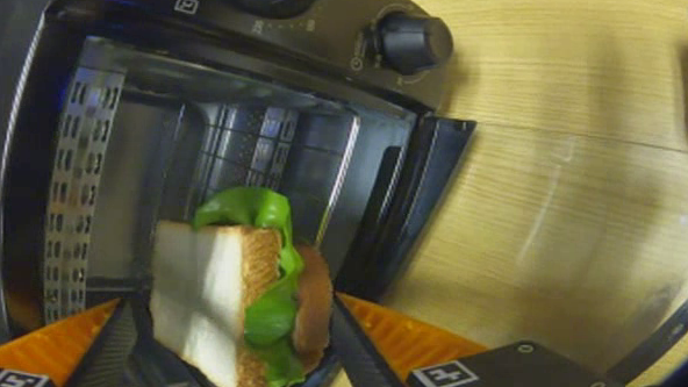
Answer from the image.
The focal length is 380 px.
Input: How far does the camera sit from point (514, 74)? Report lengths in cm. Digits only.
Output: 17.1
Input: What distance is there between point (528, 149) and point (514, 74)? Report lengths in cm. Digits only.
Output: 4.3
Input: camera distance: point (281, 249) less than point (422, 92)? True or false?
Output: True
